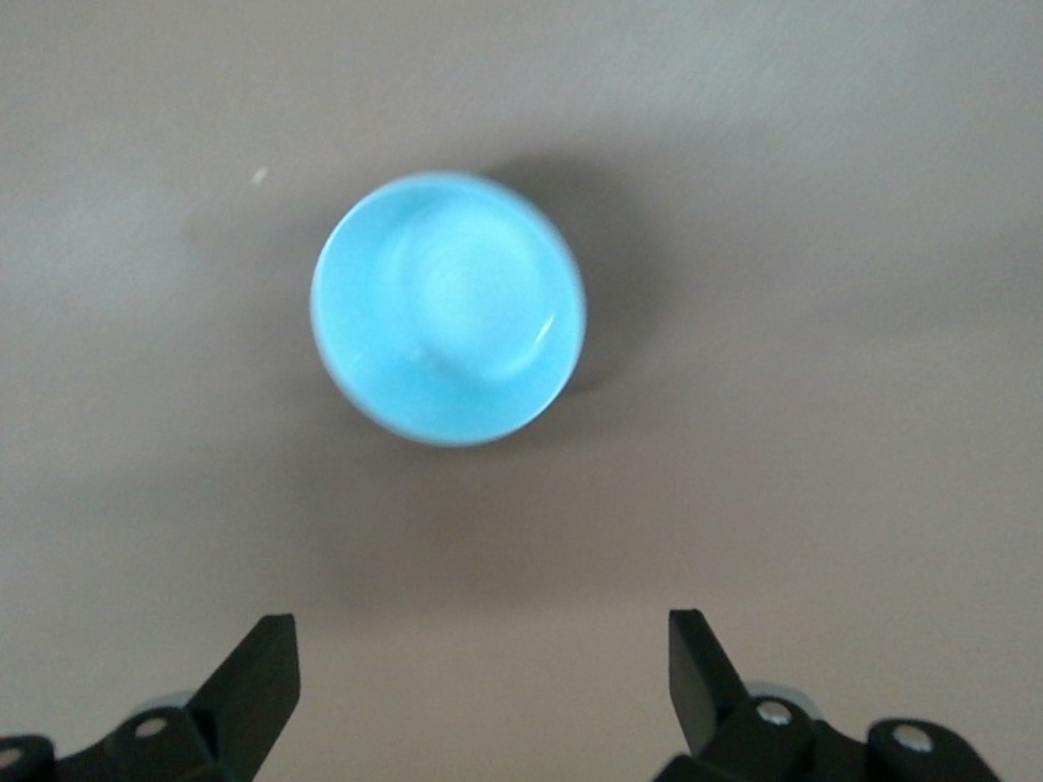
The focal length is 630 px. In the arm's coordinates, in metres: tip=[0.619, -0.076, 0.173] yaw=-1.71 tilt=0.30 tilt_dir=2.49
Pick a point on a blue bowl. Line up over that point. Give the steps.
Blue bowl: pixel (450, 310)
Spot straight below the gripper: (544, 413)
Offset right in the picture ≈ -0.052 m
Offset up in the picture ≈ 0.037 m
Picture right, in the arm's axes = (cos(yaw), sin(yaw)) = (cos(-1.71), sin(-1.71)) = (-0.139, -0.990)
Picture up, in the arm's axes = (-sin(yaw), cos(yaw)) = (0.990, -0.139)
Move = offset right × picture right + offset up × picture up = -0.052 × (-0.139, -0.990) + 0.037 × (0.990, -0.139) = (0.044, 0.046) m
Goal = tip + move = (0.619, -0.076) + (0.044, 0.046) = (0.663, -0.030) m
Distance to move = √(0.044² + 0.046²) = 0.064 m
Lined up before moving (within 0.02 m)? 0.064 ≥ 0.02, so no
